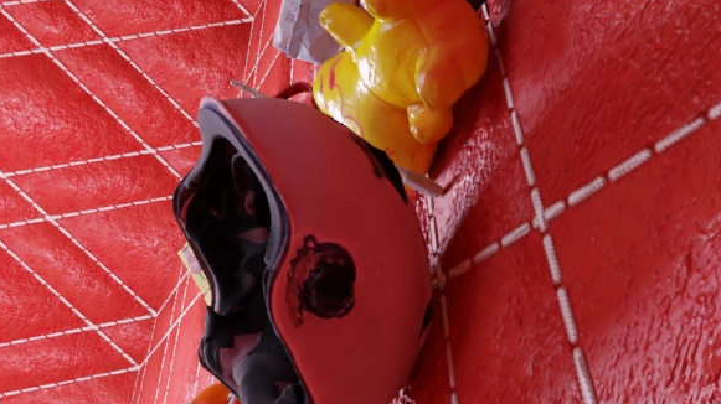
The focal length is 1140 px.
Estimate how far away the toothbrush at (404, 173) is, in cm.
86.4
